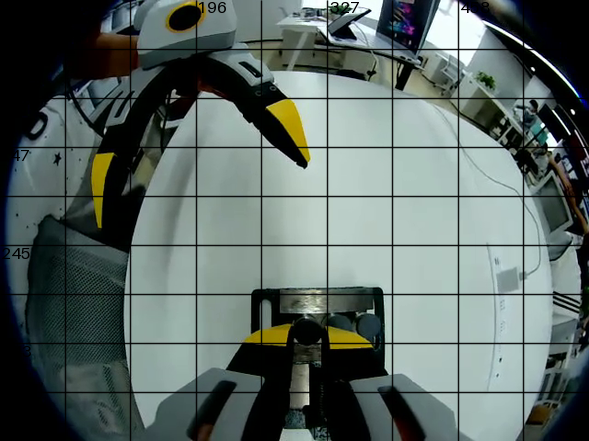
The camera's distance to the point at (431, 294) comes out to 0.202 m.
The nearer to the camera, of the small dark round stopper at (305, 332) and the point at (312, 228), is the small dark round stopper at (305, 332).
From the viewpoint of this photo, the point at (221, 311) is 0.176 m away.
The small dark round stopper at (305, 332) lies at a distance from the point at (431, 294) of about 0.187 m.
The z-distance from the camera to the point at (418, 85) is 2.117 m.
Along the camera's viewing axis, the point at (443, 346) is 0.176 m out.
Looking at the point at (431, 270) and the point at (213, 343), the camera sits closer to the point at (213, 343).
